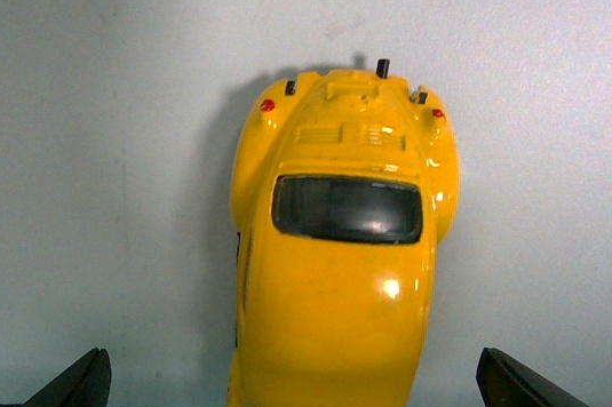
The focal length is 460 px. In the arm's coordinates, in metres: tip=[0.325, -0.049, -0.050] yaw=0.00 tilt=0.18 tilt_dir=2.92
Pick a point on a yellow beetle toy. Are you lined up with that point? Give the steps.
Yellow beetle toy: at (338, 306)
Spot straight below the gripper: (285, 351)
Offset right in the picture: about 0.009 m
Offset up in the picture: about 0.023 m
Picture right, in the arm's axes = (cos(yaw), sin(yaw)) = (cos(0.00), sin(0.00)) = (1.000, 0.000)
Picture up, in the arm's axes = (-sin(yaw), cos(yaw)) = (0.000, 1.000)
Move = offset right * picture right + offset up * picture up = 0.009 * (1.000, 0.000) + 0.023 * (0.000, 1.000) = (0.009, 0.023) m
Goal = tip + move = (0.325, -0.049) + (0.009, 0.023) = (0.334, -0.026) m
Distance to move = sqrt(0.009^2 + 0.023^2) = 0.025 m
Lined up (within 0.02 m)? 0.025 >= 0.02, so no
